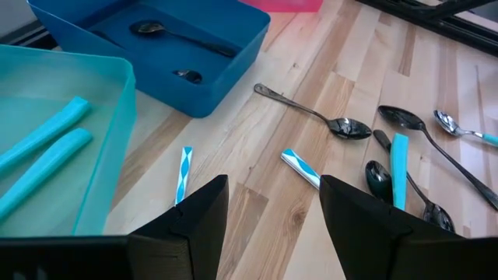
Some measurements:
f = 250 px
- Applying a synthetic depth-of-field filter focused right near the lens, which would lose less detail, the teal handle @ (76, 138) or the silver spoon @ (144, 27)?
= the teal handle
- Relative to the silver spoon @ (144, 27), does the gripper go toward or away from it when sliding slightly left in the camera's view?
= toward
